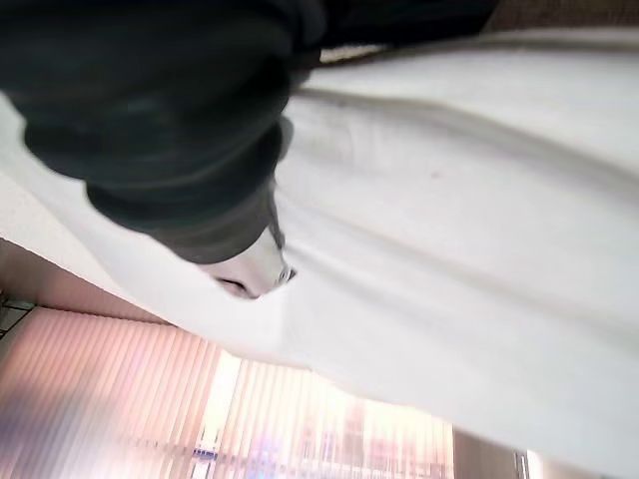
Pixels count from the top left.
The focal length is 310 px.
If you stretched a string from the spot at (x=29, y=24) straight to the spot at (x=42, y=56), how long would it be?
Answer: about 1.0 centimeters
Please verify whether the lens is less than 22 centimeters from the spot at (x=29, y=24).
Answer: yep
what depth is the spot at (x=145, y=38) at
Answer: about 11.5 centimeters
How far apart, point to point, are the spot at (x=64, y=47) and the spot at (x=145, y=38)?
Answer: about 2.8 centimeters
